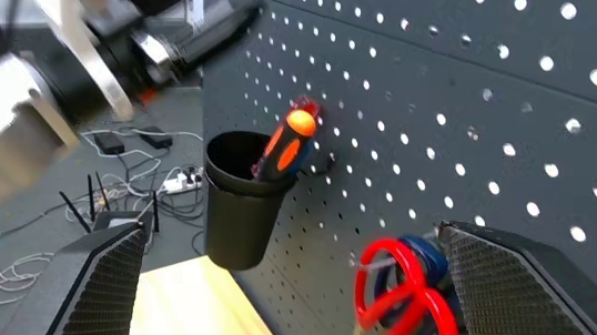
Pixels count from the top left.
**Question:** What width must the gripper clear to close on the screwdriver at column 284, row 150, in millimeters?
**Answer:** 27 mm

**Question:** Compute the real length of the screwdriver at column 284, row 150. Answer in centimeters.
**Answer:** 6 cm

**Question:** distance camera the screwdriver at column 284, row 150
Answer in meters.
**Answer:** 0.34 m

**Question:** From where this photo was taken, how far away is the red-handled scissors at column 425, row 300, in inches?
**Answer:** 9 in

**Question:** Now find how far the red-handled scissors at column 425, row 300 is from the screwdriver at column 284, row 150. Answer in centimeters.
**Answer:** 16 cm

